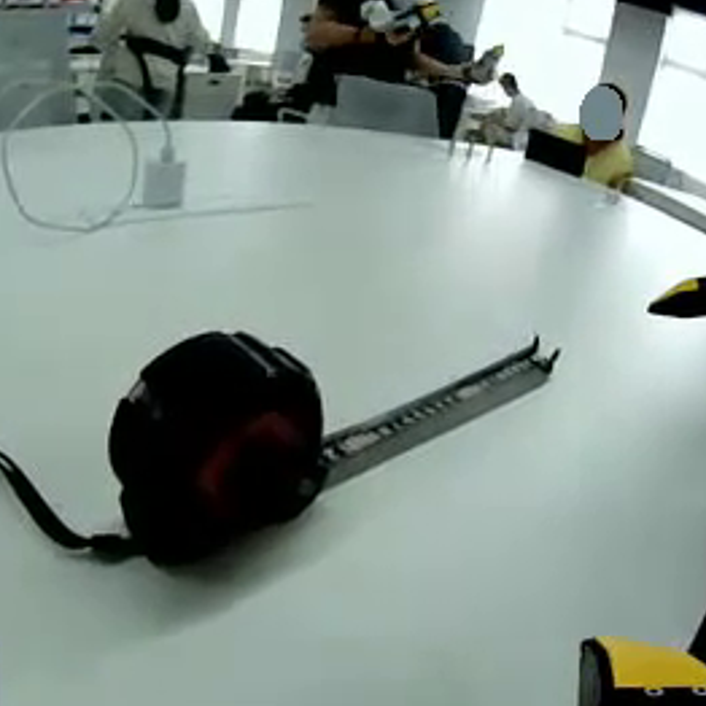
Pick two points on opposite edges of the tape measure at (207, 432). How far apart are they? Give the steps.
True span ≈ 8.0 cm
Edges: (185, 341), (234, 537)
Span in the image = sqrt((234 - 185)^2 + (537 - 341)^2) = 202 px
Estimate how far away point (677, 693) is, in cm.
7.5
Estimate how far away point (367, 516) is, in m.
0.270
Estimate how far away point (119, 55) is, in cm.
245.6
